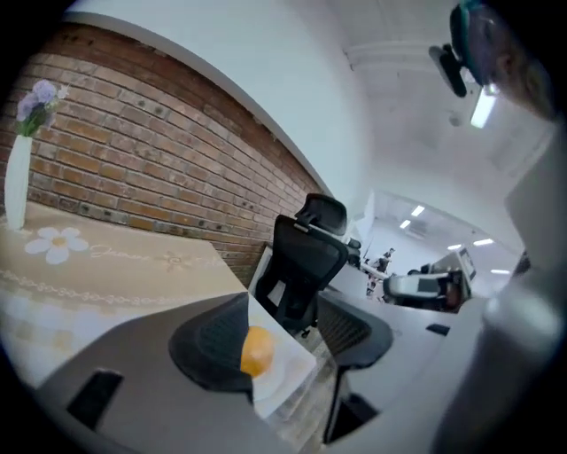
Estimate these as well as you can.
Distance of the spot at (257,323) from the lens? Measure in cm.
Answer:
~27.7 cm
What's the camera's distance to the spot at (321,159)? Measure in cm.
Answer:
~103.5 cm
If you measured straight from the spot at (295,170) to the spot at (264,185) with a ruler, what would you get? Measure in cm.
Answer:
~33.7 cm
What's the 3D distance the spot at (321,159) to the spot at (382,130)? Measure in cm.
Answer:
~210.9 cm
